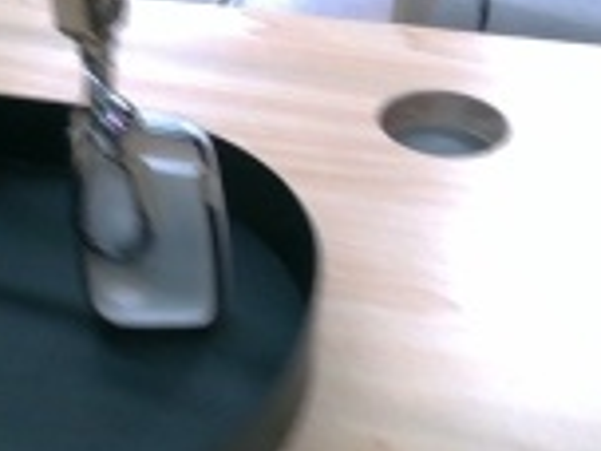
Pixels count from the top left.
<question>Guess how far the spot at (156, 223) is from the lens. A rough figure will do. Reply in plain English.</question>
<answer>The spot at (156, 223) lies at roughly 22 cm from the camera.</answer>
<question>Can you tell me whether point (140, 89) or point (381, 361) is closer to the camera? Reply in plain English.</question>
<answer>Between point (381, 361) and point (140, 89), the nearer to the camera turns out to be point (381, 361).</answer>
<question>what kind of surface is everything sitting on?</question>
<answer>a light wooden tabletop</answer>
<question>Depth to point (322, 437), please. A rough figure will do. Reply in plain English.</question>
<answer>The range from the camera to point (322, 437) is 23 cm.</answer>
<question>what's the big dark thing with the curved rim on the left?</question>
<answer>a black round-edged tray or pan</answer>
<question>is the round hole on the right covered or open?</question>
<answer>it looks open, with nothing covering it.</answer>
